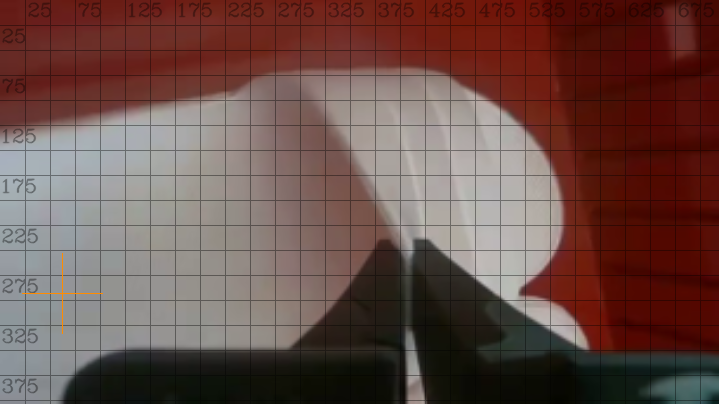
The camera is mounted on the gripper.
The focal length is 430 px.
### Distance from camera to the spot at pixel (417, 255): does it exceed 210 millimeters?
No.

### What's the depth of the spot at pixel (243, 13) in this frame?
160 millimeters.

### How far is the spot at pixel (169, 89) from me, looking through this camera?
150 millimeters.

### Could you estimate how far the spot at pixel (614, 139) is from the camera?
198 millimeters.

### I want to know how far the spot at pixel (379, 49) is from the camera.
180 millimeters.

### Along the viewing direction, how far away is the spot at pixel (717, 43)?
154 millimeters.

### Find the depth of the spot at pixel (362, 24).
178 millimeters.

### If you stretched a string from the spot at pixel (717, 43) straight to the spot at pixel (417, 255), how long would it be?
150 millimeters.

